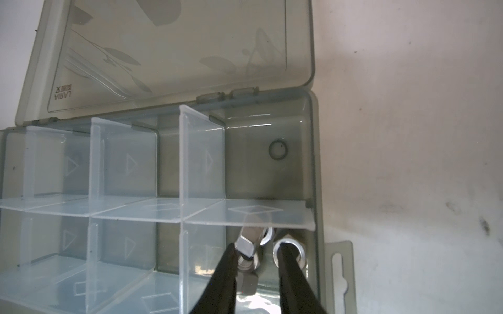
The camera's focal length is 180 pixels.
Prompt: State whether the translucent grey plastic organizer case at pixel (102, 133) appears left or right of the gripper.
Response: left

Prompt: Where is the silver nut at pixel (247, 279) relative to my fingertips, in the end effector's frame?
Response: left 1cm, then down 4cm, then forward 1cm

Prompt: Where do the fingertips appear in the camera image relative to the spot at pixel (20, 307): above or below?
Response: above

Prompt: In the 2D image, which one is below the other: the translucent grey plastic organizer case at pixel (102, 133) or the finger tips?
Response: the finger tips

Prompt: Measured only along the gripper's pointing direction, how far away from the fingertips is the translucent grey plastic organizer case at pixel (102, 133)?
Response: approximately 5cm

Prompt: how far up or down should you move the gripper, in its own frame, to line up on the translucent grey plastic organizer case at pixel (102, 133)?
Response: up 5cm

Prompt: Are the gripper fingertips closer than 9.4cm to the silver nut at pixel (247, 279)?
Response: yes

